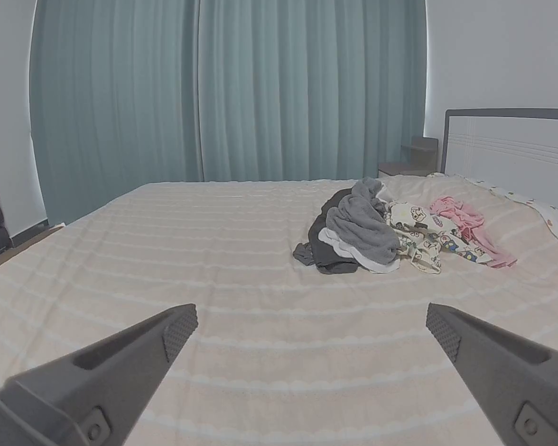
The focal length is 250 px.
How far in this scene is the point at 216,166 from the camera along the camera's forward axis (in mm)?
1695

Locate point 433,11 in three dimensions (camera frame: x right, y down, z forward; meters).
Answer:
(1.076, -1.485, 1.122)

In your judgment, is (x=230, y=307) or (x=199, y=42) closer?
(x=230, y=307)

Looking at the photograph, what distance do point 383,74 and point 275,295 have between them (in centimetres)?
173.3

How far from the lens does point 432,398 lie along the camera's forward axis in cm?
26.5

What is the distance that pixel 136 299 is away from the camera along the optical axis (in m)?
0.504

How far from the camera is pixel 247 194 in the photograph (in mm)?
1228

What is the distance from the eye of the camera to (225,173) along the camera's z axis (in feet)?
5.620

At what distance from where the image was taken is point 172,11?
1.259m

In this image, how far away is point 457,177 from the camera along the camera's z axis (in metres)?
0.954

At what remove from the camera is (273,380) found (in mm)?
339

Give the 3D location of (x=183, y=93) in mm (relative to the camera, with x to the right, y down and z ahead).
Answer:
(-672, -856, 1491)

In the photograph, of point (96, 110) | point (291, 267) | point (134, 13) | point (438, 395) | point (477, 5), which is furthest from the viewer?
point (96, 110)

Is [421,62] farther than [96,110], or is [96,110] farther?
[96,110]

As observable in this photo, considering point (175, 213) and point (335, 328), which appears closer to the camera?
point (335, 328)

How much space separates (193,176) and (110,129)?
759mm

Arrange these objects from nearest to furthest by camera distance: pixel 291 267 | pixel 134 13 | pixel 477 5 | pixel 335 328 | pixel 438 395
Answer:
pixel 438 395 → pixel 335 328 → pixel 291 267 → pixel 477 5 → pixel 134 13

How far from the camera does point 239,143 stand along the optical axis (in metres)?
1.635

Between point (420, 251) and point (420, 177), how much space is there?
3.024ft

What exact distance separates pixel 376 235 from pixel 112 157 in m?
1.939

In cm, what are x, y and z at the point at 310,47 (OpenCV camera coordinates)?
(18.4, -117.2, 137.8)

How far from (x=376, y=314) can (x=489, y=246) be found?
1.398 ft

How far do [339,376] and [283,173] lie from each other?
1.500 metres
